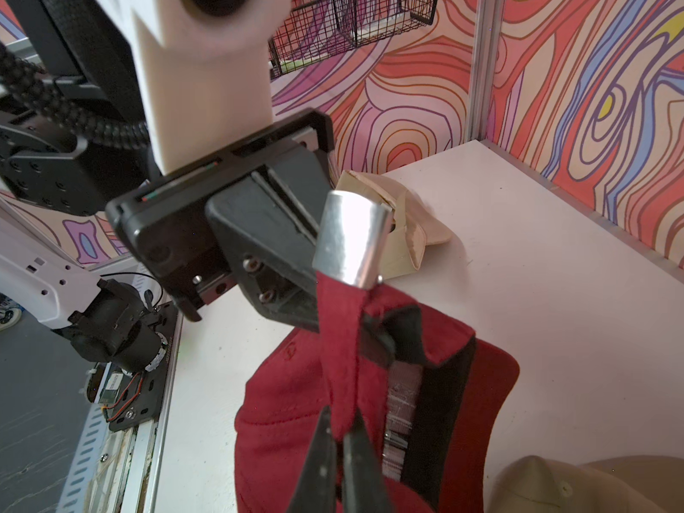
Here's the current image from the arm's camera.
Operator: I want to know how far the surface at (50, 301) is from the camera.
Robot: 333 mm
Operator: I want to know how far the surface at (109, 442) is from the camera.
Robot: 395 mm
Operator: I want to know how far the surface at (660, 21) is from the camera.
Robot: 350 mm
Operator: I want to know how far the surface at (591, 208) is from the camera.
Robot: 502 mm
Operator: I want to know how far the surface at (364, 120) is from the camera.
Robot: 645 mm
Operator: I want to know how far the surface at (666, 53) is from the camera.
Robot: 354 mm
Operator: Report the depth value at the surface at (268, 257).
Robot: 102 mm
